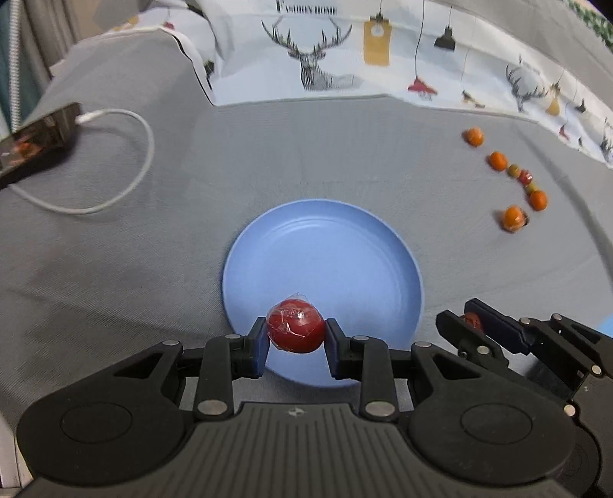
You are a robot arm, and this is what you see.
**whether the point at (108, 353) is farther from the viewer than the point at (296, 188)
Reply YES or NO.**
NO

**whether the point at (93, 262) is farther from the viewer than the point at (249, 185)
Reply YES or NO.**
NO

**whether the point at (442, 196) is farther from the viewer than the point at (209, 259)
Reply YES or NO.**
YES

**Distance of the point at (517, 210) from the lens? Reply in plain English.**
The point at (517, 210) has a depth from the camera of 33 centimetres.

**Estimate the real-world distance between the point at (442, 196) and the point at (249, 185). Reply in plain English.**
The real-world distance between the point at (442, 196) and the point at (249, 185) is approximately 27 centimetres.

